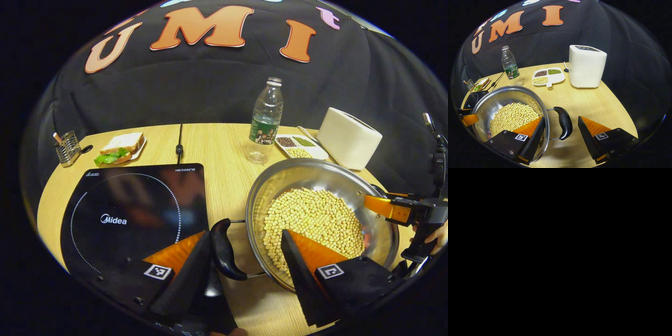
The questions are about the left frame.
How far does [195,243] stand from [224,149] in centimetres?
32.4

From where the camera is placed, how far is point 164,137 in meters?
0.458

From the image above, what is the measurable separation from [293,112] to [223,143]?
0.385 meters

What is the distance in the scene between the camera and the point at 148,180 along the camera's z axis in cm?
23.0

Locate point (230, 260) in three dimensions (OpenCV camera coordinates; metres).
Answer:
(0.003, 0.095, 0.111)

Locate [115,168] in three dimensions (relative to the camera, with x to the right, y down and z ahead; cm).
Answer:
(-22.6, -0.1, 24.7)

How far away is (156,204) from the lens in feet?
0.628

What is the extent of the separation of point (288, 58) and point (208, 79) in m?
0.335

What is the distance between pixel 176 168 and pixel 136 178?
0.258 ft

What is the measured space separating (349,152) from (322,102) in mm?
355

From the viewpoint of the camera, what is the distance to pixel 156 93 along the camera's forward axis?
1.589ft

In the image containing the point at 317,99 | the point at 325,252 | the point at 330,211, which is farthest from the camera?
the point at 317,99

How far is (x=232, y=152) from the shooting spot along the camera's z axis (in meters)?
0.399

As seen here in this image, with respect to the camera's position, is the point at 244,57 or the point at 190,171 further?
the point at 244,57

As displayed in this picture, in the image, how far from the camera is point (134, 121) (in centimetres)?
55.3

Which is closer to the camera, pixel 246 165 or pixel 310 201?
pixel 310 201

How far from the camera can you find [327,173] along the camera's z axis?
23.6 centimetres

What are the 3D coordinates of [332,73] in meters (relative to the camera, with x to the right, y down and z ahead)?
(0.445, -0.471, 0.388)

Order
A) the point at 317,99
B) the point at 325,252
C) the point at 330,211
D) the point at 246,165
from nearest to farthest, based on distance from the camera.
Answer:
the point at 325,252
the point at 330,211
the point at 246,165
the point at 317,99

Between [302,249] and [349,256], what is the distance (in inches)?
6.50

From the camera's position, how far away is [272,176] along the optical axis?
0.677 ft

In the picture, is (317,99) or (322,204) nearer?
(322,204)

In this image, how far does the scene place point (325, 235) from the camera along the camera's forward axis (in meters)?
0.175
